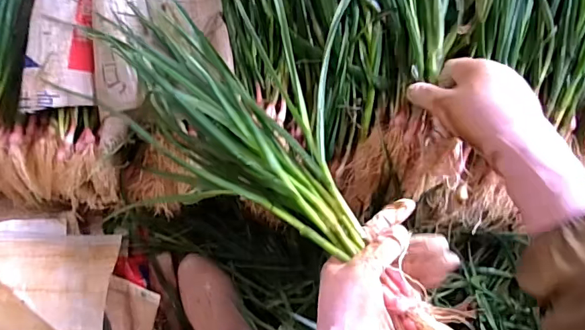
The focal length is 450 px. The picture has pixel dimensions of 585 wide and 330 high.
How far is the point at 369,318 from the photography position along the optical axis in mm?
337

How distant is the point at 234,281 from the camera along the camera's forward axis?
677 mm

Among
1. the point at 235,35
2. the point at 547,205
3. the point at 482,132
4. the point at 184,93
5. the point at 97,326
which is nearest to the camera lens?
the point at 547,205

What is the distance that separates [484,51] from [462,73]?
0.280 ft

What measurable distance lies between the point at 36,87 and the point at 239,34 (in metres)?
0.277

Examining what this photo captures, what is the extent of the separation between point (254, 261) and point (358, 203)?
22.9cm

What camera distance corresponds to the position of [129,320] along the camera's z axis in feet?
2.249

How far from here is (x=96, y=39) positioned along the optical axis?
0.565 meters

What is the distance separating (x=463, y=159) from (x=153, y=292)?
0.479 m

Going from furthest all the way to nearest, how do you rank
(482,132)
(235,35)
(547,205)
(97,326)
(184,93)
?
(97,326) > (235,35) > (184,93) > (482,132) > (547,205)

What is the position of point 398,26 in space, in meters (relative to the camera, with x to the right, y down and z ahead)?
(0.115, -0.150, 0.503)

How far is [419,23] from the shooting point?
497 mm

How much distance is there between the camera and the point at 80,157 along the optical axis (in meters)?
0.584

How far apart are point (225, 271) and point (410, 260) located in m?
0.357

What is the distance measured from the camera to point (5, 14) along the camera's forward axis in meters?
0.653

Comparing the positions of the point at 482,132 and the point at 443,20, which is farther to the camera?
the point at 443,20

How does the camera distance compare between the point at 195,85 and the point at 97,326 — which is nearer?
the point at 195,85

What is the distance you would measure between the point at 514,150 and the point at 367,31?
0.698 ft

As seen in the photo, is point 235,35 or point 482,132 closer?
point 482,132

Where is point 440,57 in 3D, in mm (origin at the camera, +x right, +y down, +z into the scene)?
(157, -114, 492)

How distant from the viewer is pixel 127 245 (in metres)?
0.710

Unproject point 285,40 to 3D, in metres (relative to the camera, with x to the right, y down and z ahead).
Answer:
(-0.008, -0.132, 0.486)

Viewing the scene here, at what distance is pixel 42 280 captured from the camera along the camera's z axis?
2.099 ft
